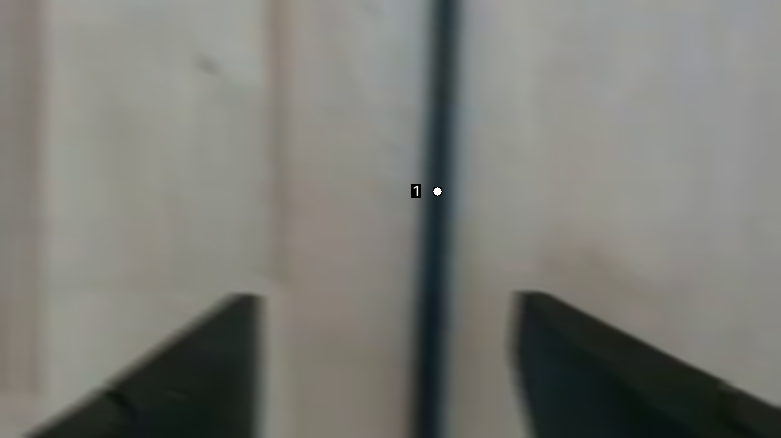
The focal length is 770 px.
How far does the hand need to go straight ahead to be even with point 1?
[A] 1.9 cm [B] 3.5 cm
[B]
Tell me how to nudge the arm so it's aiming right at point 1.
Right by 1.2 cm and up by 0.8 cm
